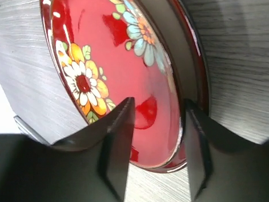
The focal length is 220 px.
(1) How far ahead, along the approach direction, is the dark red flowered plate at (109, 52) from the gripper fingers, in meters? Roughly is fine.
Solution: 0.04m
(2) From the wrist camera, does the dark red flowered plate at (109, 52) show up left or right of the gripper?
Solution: left
